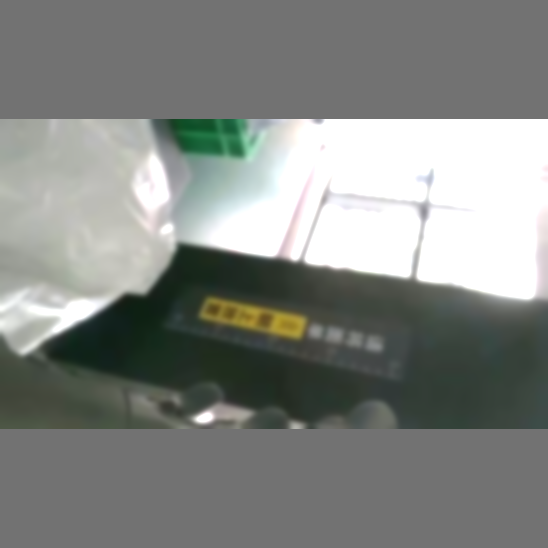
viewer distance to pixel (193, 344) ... 7.5 in
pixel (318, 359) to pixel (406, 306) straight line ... 1.6 in
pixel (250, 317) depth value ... 7.6 in
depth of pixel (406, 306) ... 7.1 in
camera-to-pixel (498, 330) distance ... 6.5 in
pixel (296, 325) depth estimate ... 7.3 in
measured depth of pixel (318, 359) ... 6.9 in
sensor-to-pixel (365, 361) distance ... 6.7 in
